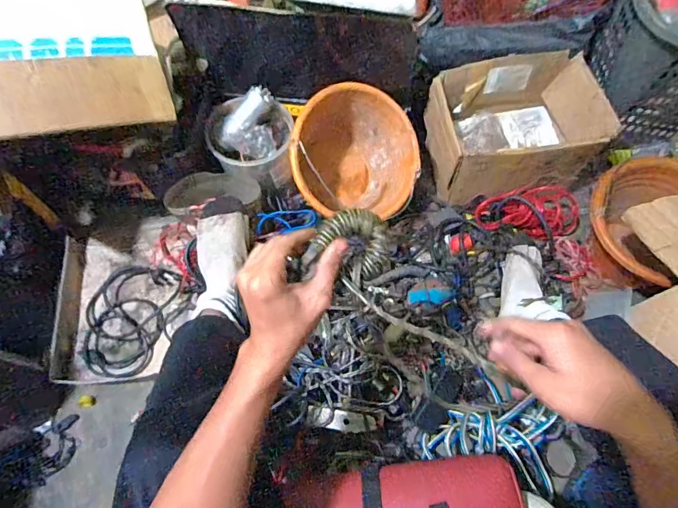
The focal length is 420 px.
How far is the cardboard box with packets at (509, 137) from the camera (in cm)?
86.5
